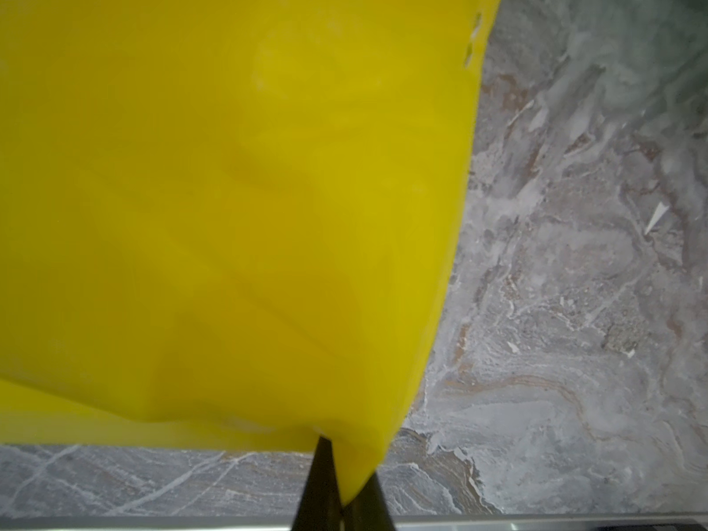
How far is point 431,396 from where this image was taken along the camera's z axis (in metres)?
0.169

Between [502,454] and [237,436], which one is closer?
[237,436]

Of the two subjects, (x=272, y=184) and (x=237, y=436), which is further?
(x=237, y=436)

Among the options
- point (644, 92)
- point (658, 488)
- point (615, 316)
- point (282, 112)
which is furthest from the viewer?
point (658, 488)

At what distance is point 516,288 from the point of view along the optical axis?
6.46 inches

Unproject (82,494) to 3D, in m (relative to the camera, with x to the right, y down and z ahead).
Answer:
(-0.117, 0.093, 0.122)

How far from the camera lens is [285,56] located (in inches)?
4.09

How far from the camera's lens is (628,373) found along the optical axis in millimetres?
223

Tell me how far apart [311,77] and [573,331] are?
20.0cm

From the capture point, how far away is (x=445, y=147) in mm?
129

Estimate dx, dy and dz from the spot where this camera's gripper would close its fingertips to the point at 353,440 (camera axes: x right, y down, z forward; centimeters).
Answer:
(0.3, 3.6, 6.4)

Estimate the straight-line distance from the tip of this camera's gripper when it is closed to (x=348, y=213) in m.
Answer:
0.078

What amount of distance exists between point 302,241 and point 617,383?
0.827 feet

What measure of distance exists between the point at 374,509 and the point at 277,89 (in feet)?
0.393

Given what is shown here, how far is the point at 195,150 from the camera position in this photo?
107 millimetres

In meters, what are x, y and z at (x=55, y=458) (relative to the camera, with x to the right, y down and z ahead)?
(-0.121, 0.073, 0.115)

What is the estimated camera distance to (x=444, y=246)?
14.2 cm

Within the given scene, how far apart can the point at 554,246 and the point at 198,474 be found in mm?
209

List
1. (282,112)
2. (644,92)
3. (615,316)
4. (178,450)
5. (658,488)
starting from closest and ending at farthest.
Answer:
(282,112) → (178,450) → (644,92) → (615,316) → (658,488)

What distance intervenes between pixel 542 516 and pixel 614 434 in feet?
0.279

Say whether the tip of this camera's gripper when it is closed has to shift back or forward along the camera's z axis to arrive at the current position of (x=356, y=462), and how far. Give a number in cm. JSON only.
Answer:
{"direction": "back", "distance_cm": 1.8}

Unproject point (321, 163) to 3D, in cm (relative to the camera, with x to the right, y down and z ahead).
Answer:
(-1.3, -3.7, 11.6)

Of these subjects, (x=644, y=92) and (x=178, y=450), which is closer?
(x=178, y=450)

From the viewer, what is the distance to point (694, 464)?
12.26 inches

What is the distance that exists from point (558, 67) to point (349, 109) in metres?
0.095

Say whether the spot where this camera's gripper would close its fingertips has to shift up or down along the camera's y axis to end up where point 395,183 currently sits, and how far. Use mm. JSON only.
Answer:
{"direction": "up", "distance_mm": 84}

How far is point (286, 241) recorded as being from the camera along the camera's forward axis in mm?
121
